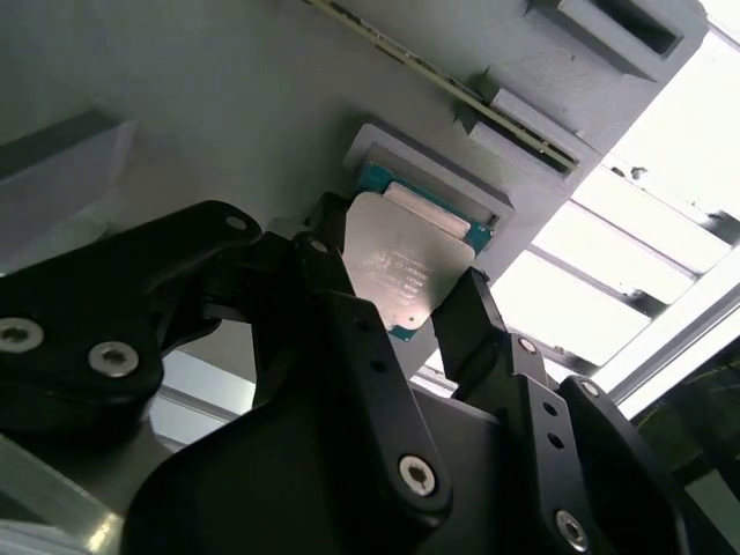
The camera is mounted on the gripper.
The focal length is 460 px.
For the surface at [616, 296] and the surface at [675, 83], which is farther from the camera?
surface at [616, 296]
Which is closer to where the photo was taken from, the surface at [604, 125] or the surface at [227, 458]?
surface at [227, 458]
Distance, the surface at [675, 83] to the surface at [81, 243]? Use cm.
22.1
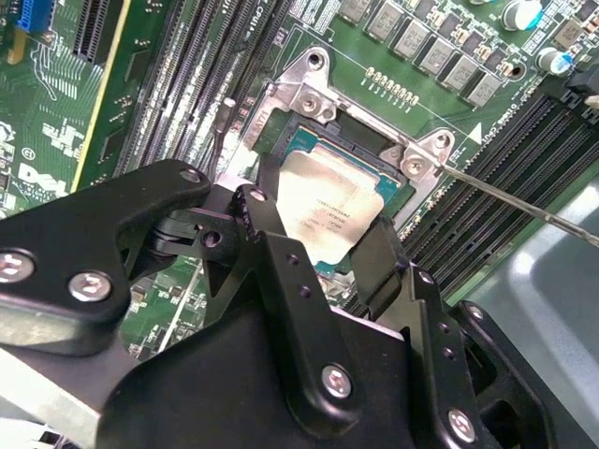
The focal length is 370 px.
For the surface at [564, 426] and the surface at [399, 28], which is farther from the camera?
surface at [399, 28]
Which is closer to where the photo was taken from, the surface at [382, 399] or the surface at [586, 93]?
surface at [382, 399]
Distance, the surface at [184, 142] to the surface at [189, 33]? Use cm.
3.9
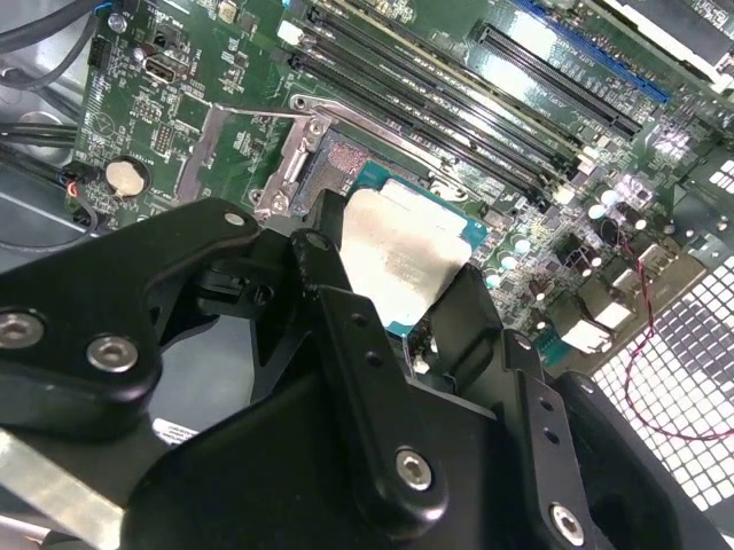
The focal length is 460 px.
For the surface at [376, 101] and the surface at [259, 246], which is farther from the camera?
surface at [376, 101]
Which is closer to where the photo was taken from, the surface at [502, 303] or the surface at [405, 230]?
surface at [405, 230]
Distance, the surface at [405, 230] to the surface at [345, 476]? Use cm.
8.9
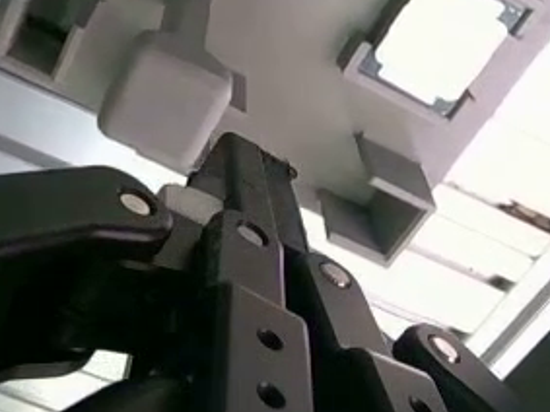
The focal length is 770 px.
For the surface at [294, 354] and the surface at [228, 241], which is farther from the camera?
surface at [228, 241]
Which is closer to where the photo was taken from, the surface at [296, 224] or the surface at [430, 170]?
surface at [296, 224]
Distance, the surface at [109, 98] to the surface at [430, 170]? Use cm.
21.0
